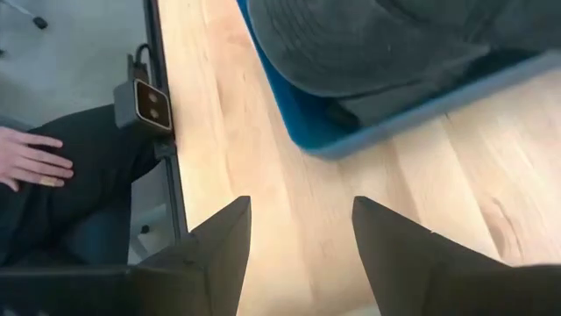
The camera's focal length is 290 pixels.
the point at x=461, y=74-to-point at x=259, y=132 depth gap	100 mm
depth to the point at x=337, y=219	234 mm
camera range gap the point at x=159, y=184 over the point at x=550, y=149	78 mm
